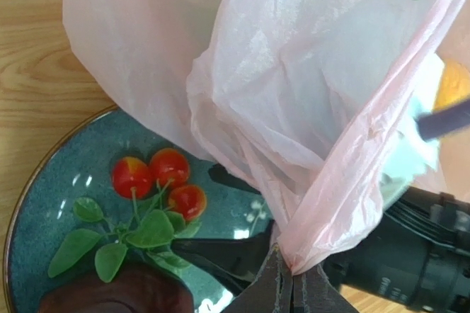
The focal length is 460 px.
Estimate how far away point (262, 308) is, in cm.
9.4
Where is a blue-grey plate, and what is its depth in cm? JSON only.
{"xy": [70, 177], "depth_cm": 26.8}
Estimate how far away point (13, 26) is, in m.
0.26
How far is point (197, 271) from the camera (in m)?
0.33
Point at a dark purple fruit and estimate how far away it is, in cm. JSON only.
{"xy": [133, 308], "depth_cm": 24.4}
